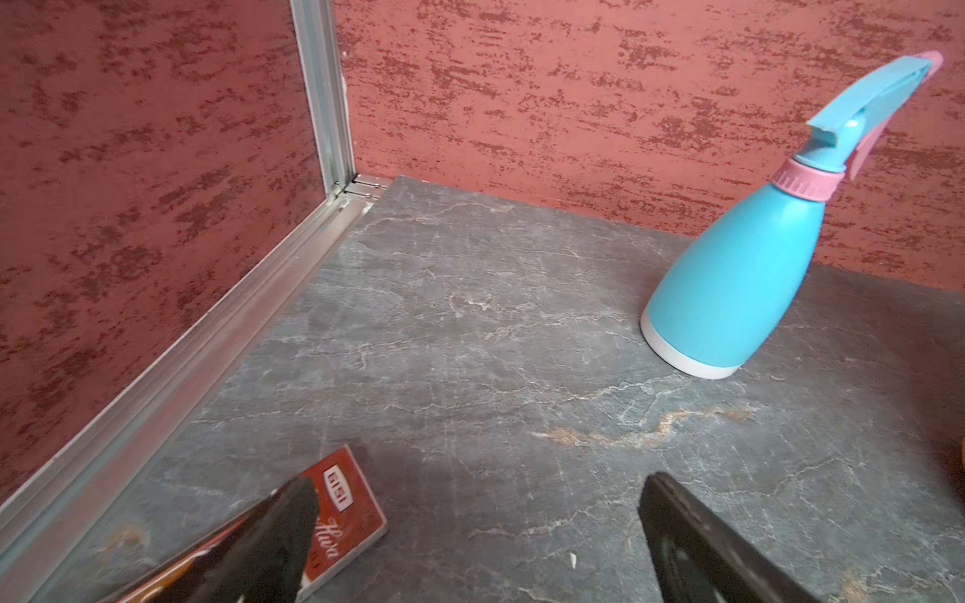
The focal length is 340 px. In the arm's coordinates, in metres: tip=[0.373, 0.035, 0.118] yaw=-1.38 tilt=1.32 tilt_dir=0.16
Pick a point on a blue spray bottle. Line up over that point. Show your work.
Blue spray bottle: at (721, 298)
Spot straight below the gripper: (451, 585)
Offset right in the picture: about 0.176 m
Offset up in the picture: about 0.140 m
Picture right, in the arm's axes = (cos(yaw), sin(yaw)) = (cos(-1.38), sin(-1.38)) = (0.190, -0.982)
Picture up, in the arm's axes = (-sin(yaw), cos(yaw)) = (0.982, 0.190)
Move = offset right * picture right + offset up * picture up = 0.176 * (0.190, -0.982) + 0.140 * (0.982, 0.190) = (0.171, -0.146) m
New position = tip + move = (0.373, 0.035) + (0.171, -0.146) = (0.544, -0.111) m
Distance to move = sqrt(0.171^2 + (-0.146)^2) = 0.225 m
Already lined up (within 0.02 m)? 0.225 >= 0.02, so no
